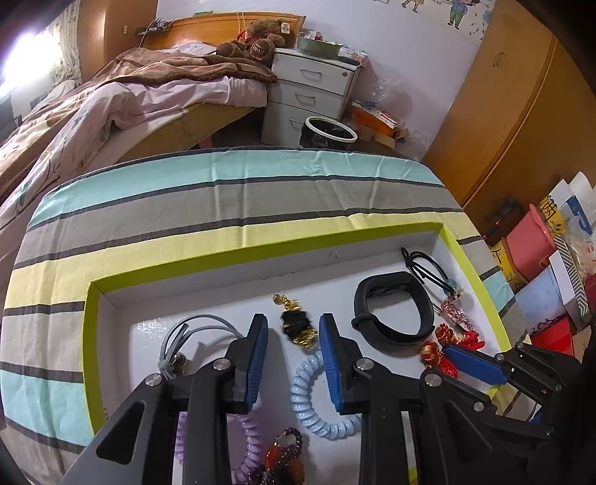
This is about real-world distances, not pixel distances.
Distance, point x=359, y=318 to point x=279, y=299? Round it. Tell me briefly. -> Best guess: 5 cm.
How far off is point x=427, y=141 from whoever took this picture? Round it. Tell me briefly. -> Estimated at 122 cm.
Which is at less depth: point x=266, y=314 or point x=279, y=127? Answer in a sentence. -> I'd say point x=266, y=314.
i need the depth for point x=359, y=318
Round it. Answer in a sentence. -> It's about 13 cm away.
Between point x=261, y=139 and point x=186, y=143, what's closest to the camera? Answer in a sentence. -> Point x=186, y=143 is the nearer one.
